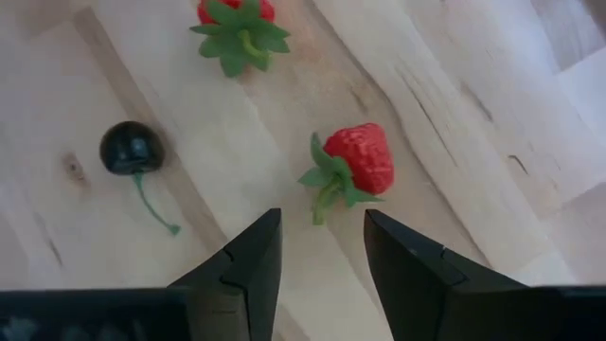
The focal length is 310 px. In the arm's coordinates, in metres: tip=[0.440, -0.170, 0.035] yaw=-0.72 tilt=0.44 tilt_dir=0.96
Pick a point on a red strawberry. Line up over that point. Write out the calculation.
Red strawberry: at (357, 158)
Spot straight below the gripper: (327, 214)
Offset right in the picture ~ 0.010 m
Offset up in the picture ~ 0.023 m
Picture right, in the arm's axes = (cos(yaw), sin(yaw)) = (cos(-0.72), sin(-0.72)) = (0.752, -0.659)
Picture up, in the arm's axes = (-sin(yaw), cos(yaw)) = (0.659, 0.752)
Move = offset right * picture right + offset up * picture up = 0.010 * (0.752, -0.659) + 0.023 * (0.659, 0.752) = (0.023, 0.011) m
Target = tip + move = (0.440, -0.170) + (0.023, 0.011) = (0.463, -0.159) m
Distance to move = sqrt(0.023**2 + 0.011**2) = 0.025 m
Lined up already (within 0.02 m)? 0.025 >= 0.02, so no
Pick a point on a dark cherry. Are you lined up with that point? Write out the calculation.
Dark cherry: at (132, 150)
Spot straight below the gripper: (327, 214)
Offset right in the picture ~ -0.085 m
Offset up in the picture ~ 0.028 m
Picture right, in the arm's axes = (cos(yaw), sin(yaw)) = (cos(-0.72), sin(-0.72)) = (0.752, -0.659)
Picture up, in the arm's axes = (-sin(yaw), cos(yaw)) = (0.659, 0.752)
Move = offset right * picture right + offset up * picture up = -0.085 * (0.752, -0.659) + 0.028 * (0.659, 0.752) = (-0.045, 0.077) m
Target = tip + move = (0.440, -0.170) + (-0.045, 0.077) = (0.395, -0.093) m
Distance to move = sqrt((-0.045)**2 + 0.077**2) = 0.089 m
Lined up (within 0.02 m)? 0.089 >= 0.02, so no
